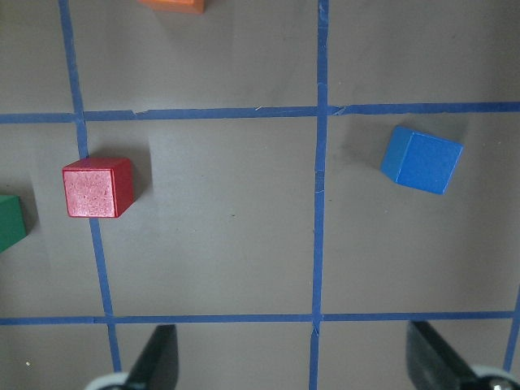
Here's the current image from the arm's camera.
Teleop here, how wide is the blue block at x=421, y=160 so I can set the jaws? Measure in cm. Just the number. 6.4
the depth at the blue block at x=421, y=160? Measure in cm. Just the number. 33.8
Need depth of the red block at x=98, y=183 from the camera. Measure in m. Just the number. 0.351
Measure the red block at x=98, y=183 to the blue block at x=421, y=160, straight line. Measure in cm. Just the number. 29.5
